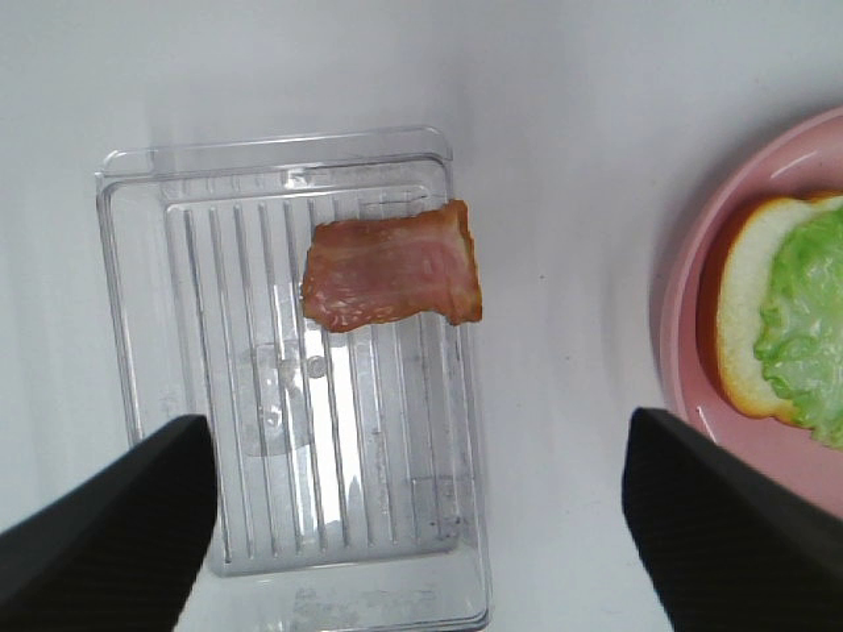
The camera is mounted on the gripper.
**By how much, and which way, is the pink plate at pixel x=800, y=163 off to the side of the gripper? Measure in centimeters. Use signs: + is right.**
17.2

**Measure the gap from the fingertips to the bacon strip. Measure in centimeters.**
17.2

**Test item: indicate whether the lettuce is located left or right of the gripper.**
right

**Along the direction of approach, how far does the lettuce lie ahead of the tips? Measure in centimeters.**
14.4

